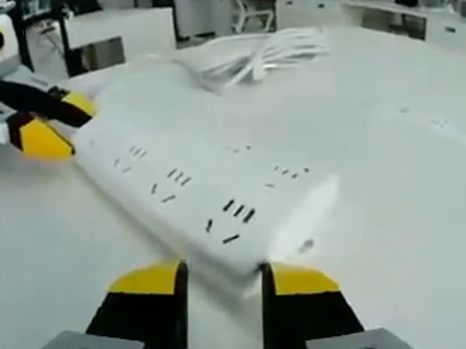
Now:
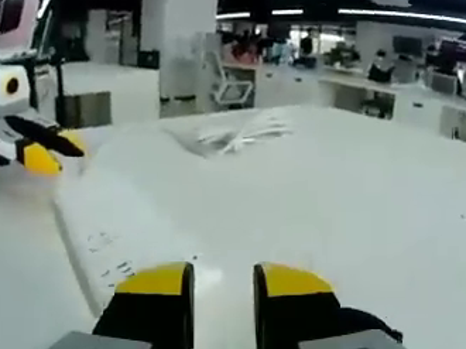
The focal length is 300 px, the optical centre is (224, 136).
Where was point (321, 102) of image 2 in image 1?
[347, 23]
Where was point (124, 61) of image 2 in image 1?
[139, 5]
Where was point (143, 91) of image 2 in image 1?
[156, 29]
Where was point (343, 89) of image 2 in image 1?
[370, 12]
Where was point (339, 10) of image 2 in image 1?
out of view
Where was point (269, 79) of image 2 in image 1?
[289, 7]
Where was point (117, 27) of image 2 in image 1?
out of view
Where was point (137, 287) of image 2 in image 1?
on the gripper
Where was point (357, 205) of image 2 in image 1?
[432, 151]
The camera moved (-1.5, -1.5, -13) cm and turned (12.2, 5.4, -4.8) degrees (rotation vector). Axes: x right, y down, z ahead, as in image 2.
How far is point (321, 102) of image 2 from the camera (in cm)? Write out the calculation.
Same point in image 1: (347, 23)
Lens distortion: too large to triangulate
Depth ~ 266.8 cm
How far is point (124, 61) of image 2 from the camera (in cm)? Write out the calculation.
Same point in image 1: (139, 5)
Lens distortion: too large to triangulate
Depth ~ 490.4 cm
